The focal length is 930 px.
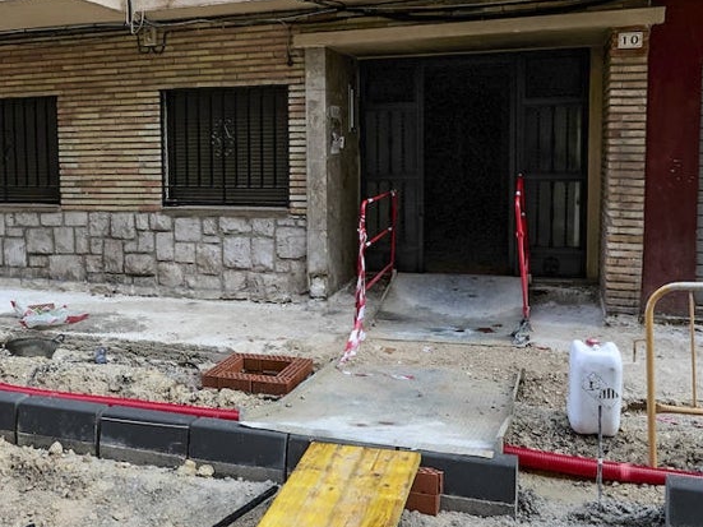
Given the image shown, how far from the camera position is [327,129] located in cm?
963

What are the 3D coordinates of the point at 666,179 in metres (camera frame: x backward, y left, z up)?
(-8.94, -2.78, 0.75)

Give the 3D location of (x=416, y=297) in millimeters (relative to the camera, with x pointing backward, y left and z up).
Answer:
(-9646, -634, -355)

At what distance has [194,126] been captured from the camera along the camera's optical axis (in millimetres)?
10264

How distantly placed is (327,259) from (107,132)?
117 inches

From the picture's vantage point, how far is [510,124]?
10.8 m

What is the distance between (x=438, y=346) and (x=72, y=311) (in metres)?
3.65

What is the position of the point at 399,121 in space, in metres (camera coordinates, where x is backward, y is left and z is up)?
(-11.01, -0.53, 1.63)

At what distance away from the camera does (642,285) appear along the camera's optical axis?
9020 millimetres

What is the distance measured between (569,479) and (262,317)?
14.4ft

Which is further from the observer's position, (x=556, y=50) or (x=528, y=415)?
(x=556, y=50)

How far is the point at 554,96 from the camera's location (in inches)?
421

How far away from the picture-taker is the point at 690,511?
4.40 m

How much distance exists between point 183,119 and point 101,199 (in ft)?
4.35

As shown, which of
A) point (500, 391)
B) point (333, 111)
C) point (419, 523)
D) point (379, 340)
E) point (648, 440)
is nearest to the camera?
point (419, 523)

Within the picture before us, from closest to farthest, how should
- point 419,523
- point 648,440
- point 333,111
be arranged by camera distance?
point 419,523 < point 648,440 < point 333,111

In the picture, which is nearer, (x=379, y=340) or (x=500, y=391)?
(x=500, y=391)

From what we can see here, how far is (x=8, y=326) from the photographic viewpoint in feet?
27.4

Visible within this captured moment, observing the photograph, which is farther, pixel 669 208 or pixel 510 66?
pixel 510 66

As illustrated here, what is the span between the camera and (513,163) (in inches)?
426

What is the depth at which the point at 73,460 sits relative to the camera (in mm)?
5138

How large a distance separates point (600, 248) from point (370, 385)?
4.52m

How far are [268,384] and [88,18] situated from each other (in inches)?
211
